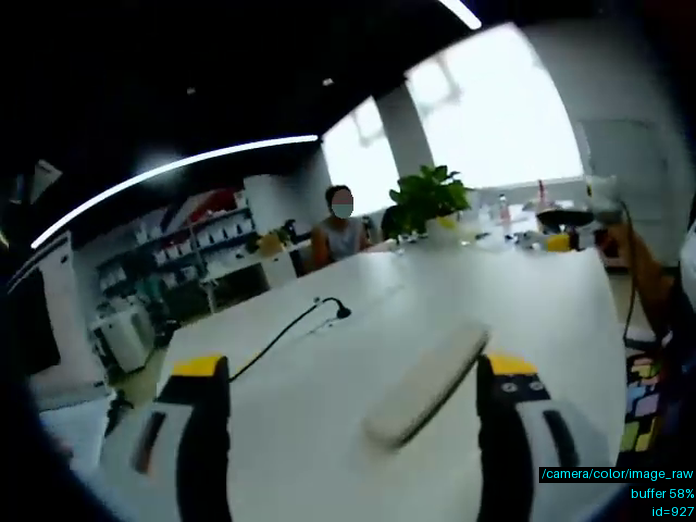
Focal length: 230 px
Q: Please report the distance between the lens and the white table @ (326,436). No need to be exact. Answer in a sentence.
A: The distance between the lens and the white table @ (326,436) is 0.2 m.
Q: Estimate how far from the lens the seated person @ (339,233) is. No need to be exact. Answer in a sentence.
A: In this image, the depth of the seated person @ (339,233) is roughly 1.7 m.
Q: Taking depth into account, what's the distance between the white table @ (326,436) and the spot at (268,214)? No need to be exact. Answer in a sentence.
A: The 3D distance between the white table @ (326,436) and the spot at (268,214) comes to 4.9 m.
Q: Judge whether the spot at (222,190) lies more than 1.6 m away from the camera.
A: yes
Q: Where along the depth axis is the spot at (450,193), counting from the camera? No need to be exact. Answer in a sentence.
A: The range from the camera to the spot at (450,193) is 0.9 m.
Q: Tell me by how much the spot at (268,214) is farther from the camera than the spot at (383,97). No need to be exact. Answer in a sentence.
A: Relative to the spot at (383,97), the spot at (268,214) is further back by 2.1 m.
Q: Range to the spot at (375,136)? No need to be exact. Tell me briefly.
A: The depth at the spot at (375,136) is 3.0 m.
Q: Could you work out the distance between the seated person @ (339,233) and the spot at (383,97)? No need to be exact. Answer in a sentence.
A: In the real scene, the seated person @ (339,233) and the spot at (383,97) are separated by 2.2 m, point to point.
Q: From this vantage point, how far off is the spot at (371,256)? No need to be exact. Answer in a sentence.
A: Relative to the camera, the spot at (371,256) sits at a depth of 1.2 m.
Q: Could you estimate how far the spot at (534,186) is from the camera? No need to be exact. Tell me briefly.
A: The spot at (534,186) sits 1.6 m from the camera.
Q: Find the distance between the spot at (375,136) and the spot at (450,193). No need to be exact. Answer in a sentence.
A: The Euclidean distance from the spot at (375,136) to the spot at (450,193) measures 2.5 m.
